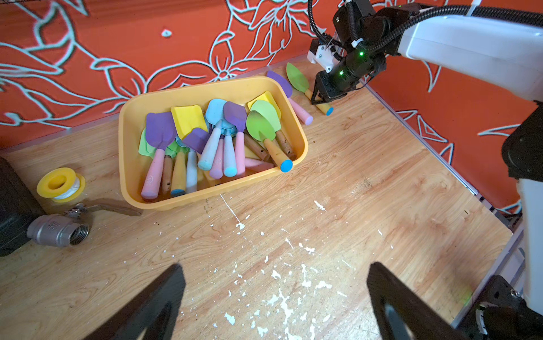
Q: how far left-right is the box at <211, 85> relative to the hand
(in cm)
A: Looks like 14.6 cm left.
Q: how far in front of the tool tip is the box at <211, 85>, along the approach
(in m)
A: About 0.413 m, forward only.
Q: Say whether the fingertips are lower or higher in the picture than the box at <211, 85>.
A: In the picture, the fingertips appear lower than the box at <211, 85>.
